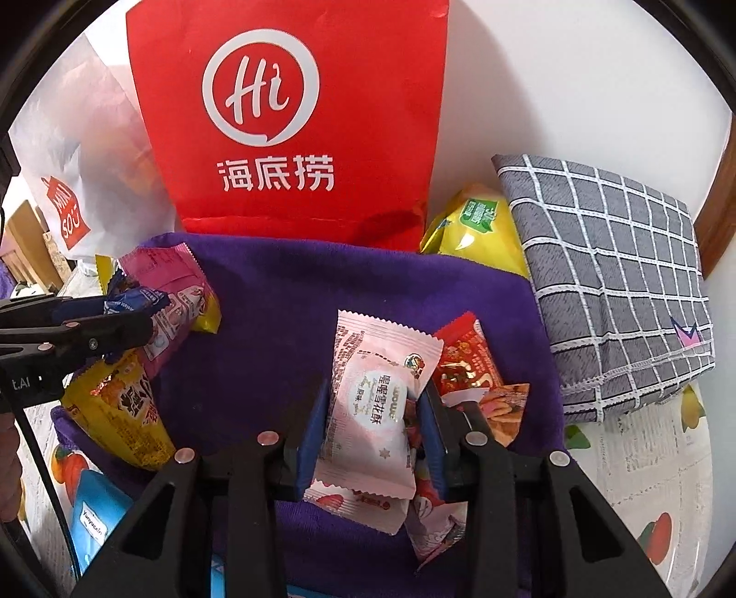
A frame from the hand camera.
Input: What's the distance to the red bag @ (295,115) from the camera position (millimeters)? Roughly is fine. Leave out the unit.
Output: 138
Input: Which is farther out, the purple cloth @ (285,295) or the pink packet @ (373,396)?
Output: purple cloth
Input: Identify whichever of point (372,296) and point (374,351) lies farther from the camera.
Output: point (372,296)
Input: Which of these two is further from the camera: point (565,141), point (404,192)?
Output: point (565,141)
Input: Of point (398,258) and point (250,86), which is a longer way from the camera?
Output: point (398,258)
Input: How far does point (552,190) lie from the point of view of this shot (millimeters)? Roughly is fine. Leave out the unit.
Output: 196
